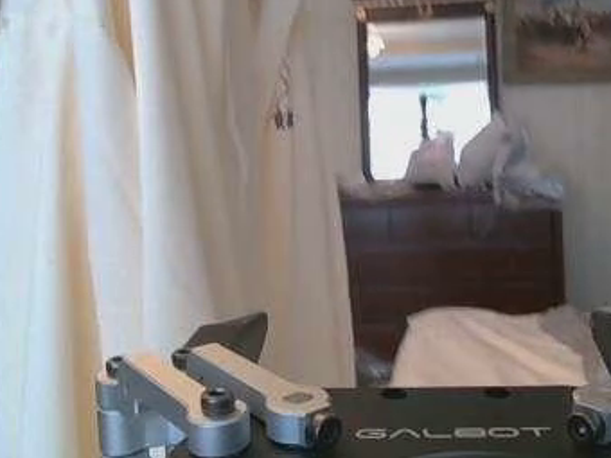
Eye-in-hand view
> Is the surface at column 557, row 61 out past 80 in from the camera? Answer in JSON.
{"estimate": true}
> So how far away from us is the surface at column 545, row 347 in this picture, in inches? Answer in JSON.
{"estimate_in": 53.9}
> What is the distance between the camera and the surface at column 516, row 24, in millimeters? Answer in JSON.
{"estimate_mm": 3337}
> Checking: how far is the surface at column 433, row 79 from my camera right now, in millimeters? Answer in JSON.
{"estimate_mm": 3421}
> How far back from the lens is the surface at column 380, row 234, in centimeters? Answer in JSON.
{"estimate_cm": 312.1}
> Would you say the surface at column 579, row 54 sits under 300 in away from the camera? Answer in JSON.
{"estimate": true}
